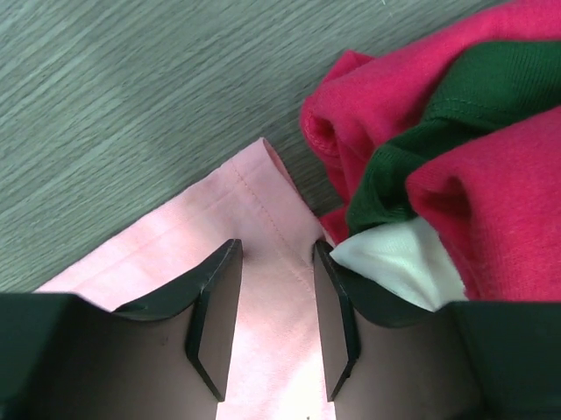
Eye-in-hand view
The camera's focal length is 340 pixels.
Depth to pixel (65, 36), please. Use cm. Digits only.
Answer:
13.9
Need to know if pixel (138, 161) is further from the camera than pixel (439, 168). Reply YES or NO.
Answer:
YES
Estimate how far from the lens pixel (477, 130) is. Use cm. Digits only.
Answer:
9.4
Ranking pixel (206, 159) and pixel (365, 248) by distance from the camera, which comes out farther?
Answer:
pixel (206, 159)
How much is the distance from pixel (365, 248) to pixel (477, 130), in cm? Digits only.
Answer:
4.5
What is the distance between the camera and pixel (324, 249), in cm? Digits only.
Answer:
13.1
How far does pixel (65, 36) sit from pixel (324, 249), in cm? Digits only.
Answer:
13.6
